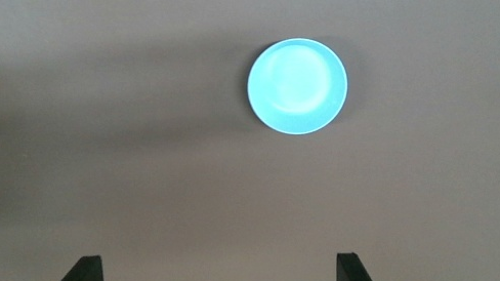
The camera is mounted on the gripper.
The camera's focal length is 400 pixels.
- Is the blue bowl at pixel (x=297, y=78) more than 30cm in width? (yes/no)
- No.
